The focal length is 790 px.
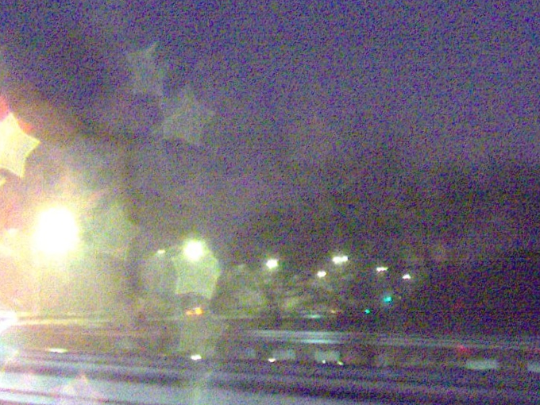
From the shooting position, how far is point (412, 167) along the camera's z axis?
29823 millimetres

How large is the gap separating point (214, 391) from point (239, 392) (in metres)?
0.54

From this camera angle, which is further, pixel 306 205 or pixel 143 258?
pixel 306 205

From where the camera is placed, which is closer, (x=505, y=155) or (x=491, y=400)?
(x=491, y=400)

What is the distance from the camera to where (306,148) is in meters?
32.5

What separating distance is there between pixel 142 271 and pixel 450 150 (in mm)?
13331

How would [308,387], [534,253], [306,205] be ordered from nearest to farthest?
1. [308,387]
2. [534,253]
3. [306,205]

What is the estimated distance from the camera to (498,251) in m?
34.9

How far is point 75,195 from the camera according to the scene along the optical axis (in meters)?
23.4

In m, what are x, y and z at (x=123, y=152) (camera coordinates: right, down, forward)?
(-4.84, -1.60, 26.31)

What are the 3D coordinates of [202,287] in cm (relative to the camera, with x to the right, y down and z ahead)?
(-361, 447, 4233)

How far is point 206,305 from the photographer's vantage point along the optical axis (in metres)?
49.1

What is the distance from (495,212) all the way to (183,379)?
21743mm

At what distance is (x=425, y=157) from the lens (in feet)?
105

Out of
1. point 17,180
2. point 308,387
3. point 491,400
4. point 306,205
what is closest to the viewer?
point 491,400

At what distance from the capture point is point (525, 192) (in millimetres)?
30566

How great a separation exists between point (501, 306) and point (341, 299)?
6.19m

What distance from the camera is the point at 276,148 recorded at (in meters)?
31.9

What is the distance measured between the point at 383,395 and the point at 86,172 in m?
14.6

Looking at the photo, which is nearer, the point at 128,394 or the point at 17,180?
the point at 17,180

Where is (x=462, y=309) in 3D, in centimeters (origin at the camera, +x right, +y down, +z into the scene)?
(766, 417, 3169)

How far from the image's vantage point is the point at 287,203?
31.9 metres

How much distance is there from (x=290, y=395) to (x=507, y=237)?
20.0 m
